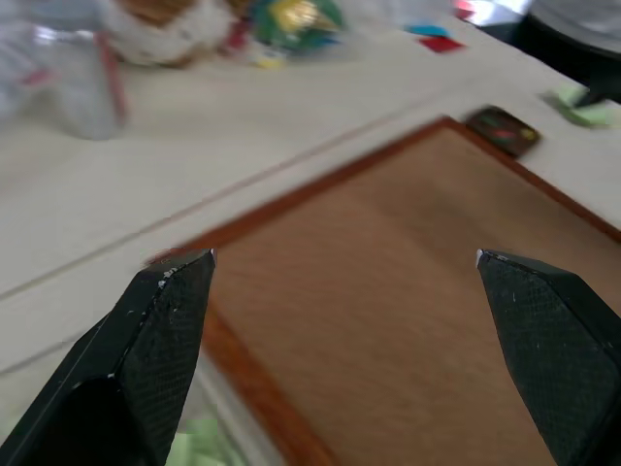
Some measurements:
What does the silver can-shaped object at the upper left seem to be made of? It seems to be made of metal.
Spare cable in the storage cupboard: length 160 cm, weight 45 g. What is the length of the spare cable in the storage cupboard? 160 cm
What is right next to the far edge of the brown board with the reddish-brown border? A small dark rectangular object is next to the board's far edge.
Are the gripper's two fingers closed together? No, the two fingers are spread apart.
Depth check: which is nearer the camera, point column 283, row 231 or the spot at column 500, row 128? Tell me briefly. Looks like point column 283, row 231.
